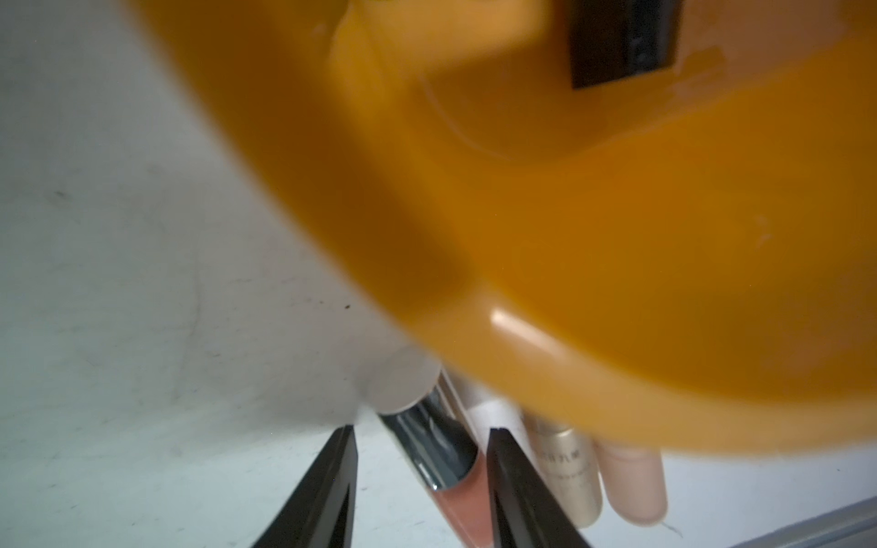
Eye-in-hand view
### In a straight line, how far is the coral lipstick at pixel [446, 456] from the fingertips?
~1.5cm

